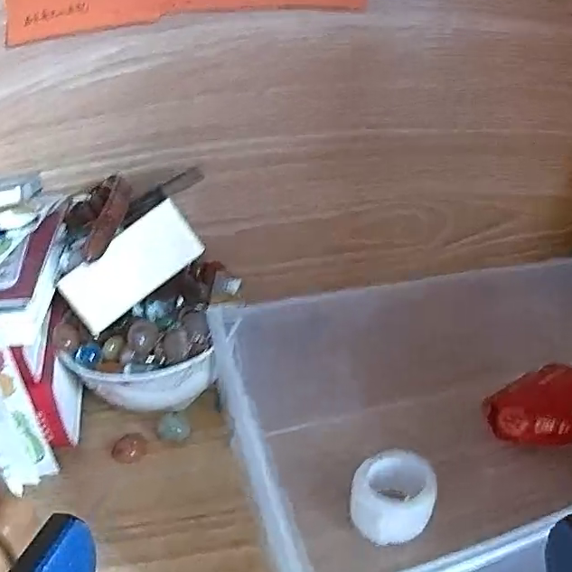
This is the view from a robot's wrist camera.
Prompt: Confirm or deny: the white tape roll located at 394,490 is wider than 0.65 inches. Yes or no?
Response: Yes

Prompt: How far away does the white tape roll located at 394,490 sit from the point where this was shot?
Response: Its depth is about 9.8 inches.

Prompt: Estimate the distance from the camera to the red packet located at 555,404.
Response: Roughly 10.6 inches from the viewpoint.

